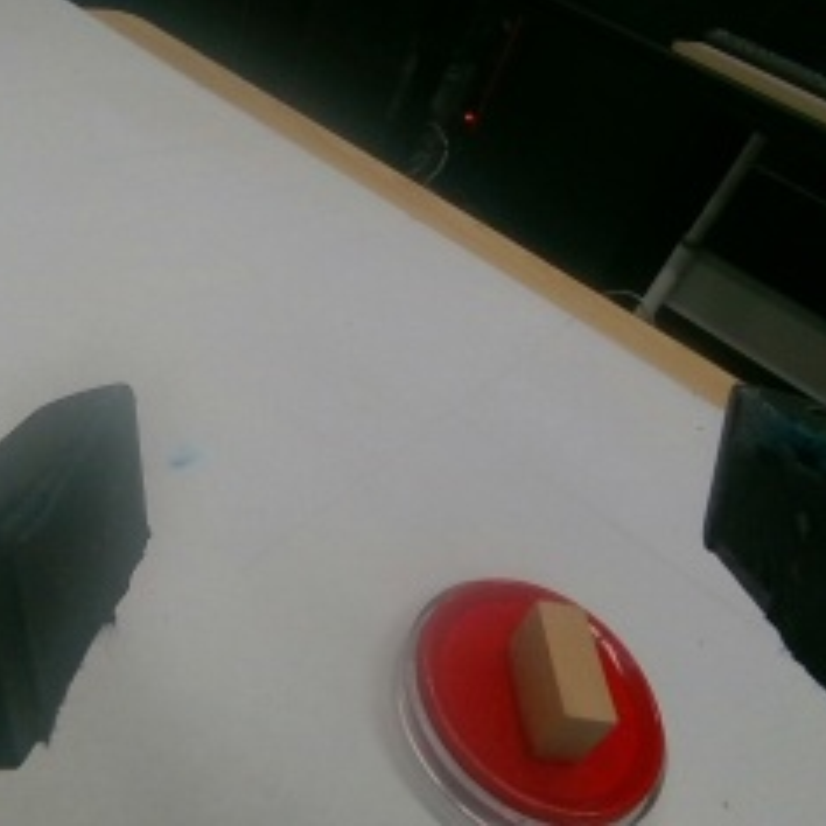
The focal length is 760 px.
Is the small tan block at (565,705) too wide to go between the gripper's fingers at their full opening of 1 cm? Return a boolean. True
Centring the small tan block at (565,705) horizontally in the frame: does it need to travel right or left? left
